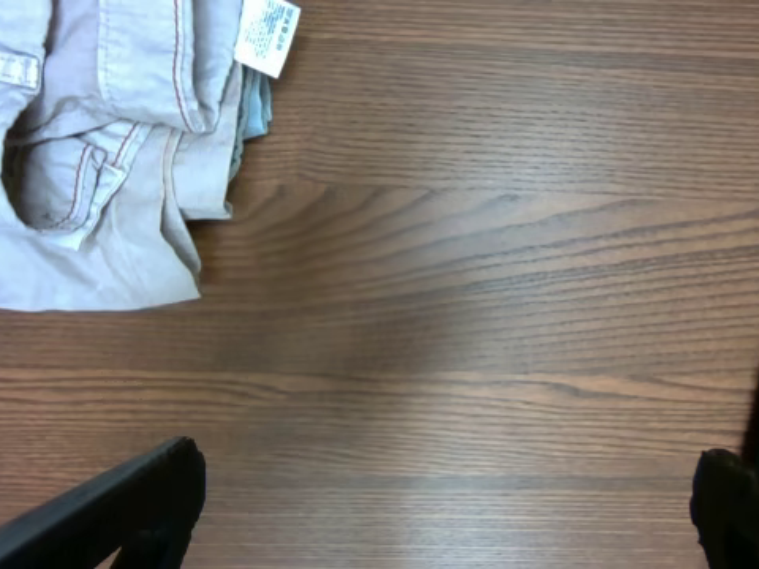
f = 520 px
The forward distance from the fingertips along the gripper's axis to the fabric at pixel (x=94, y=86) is 17 cm.
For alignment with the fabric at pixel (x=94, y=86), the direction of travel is left.
